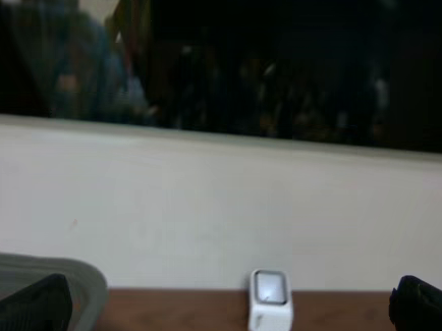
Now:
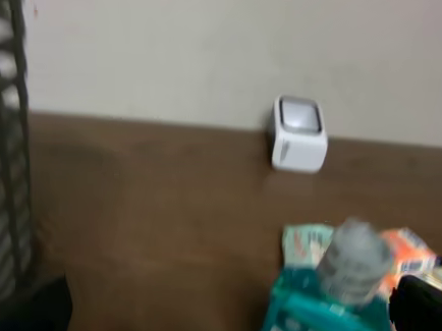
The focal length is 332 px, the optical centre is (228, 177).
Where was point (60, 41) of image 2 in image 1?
[90, 238]
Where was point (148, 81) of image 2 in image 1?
[153, 260]
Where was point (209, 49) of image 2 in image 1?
[199, 236]
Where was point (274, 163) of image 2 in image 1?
[250, 329]
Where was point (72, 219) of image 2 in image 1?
out of view
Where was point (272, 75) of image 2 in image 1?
[249, 250]
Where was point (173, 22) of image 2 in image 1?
[172, 221]
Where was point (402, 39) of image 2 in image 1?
[347, 218]
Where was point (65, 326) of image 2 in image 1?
on the gripper
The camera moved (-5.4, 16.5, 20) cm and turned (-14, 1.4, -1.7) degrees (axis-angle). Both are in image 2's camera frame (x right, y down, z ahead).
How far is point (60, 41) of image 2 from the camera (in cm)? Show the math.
Match in image 1: (90, 238)
Lens distortion: small
With the camera's turn undone = (90, 238) rotated by (14, -1.4, 1.7) degrees = (82, 152)
Disparity in y = 152 - 41 = 111 px
Pixels from centre = 152 - 177 = -25 px
Depth = (focal length · move down - pixels from centre · move ahead) / disparity = (332 · 16.5 - (-25) · 20) / 111 = (5478 - (-500)) / 111 = 5978 / 111 = 53.9 cm
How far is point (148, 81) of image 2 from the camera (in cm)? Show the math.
Match in image 1: (153, 260)
Lens distortion: small
With the camera's turn undone = (153, 260) rotated by (14, -1.4, 1.7) degrees = (146, 175)
Disparity in y = 175 - 81 = 94 px
Pixels from centre = 175 - 177 = -2 px
Depth = (focal length · move down - pixels from centre · move ahead) / disparity = (332 · 16.5 - (-2) · 20) / 94 = (5478 - (-40)) / 94 = 5518 / 94 = 58.7 cm
